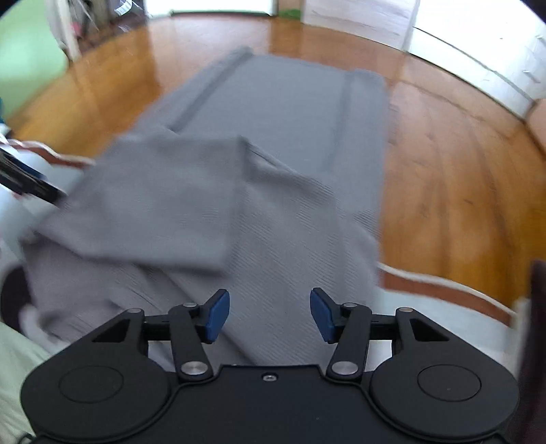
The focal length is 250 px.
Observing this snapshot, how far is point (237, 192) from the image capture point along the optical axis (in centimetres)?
24.3

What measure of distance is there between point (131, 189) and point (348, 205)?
9.05 inches

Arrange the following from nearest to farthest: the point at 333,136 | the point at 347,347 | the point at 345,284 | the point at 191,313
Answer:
the point at 347,347
the point at 191,313
the point at 345,284
the point at 333,136

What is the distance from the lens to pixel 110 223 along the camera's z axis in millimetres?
216

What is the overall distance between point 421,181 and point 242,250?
262 mm

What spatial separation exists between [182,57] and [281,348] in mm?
659

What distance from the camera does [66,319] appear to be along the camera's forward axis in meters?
0.169

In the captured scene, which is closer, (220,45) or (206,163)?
(206,163)

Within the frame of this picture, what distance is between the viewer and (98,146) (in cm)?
31.2

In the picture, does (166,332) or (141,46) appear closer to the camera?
(166,332)

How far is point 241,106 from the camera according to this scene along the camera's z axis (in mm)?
333

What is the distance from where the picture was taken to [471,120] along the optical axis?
45.5 cm

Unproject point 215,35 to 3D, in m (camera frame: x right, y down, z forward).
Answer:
(-0.172, -0.647, 0.612)

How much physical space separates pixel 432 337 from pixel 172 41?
3.054ft

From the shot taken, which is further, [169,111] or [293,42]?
[293,42]

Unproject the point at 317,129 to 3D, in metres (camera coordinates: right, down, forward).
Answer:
(0.063, -0.144, 0.313)

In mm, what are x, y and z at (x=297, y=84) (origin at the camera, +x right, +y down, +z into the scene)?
(49, -268, 386)

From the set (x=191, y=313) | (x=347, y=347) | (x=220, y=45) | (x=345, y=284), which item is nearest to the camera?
(x=347, y=347)

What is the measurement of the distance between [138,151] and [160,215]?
4.46 inches

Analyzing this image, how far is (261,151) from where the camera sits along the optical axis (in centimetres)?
27.5

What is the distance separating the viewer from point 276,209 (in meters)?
0.237

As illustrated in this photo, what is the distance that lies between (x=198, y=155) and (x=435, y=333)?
273mm

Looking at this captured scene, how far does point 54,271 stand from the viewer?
0.190m
